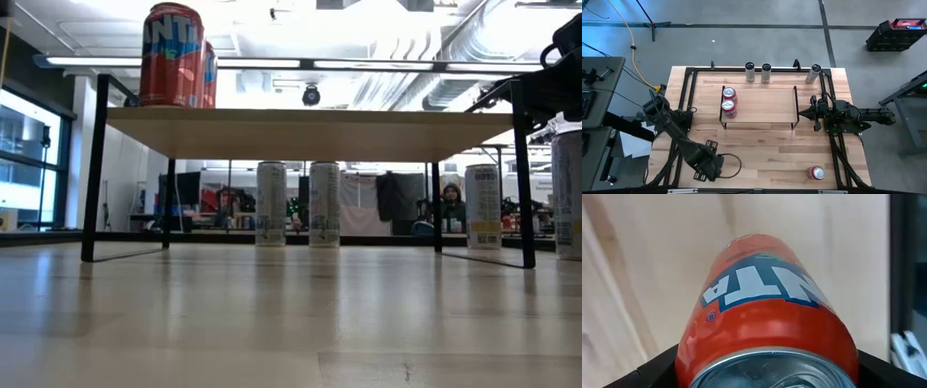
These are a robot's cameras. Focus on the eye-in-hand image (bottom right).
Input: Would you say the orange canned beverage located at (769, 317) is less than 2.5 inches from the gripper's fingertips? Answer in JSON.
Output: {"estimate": true}
